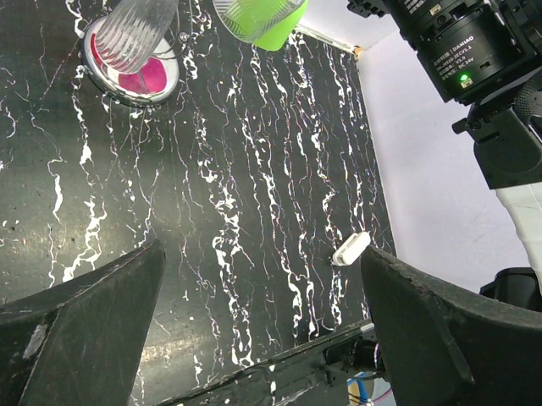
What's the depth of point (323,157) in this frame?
approximately 76.4 centimetres

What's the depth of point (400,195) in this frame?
approximately 90.7 centimetres

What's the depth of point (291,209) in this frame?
approximately 66.6 centimetres

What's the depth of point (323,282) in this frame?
approximately 67.7 centimetres

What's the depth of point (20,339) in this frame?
approximately 6.3 centimetres

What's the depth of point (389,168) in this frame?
approximately 92.9 centimetres

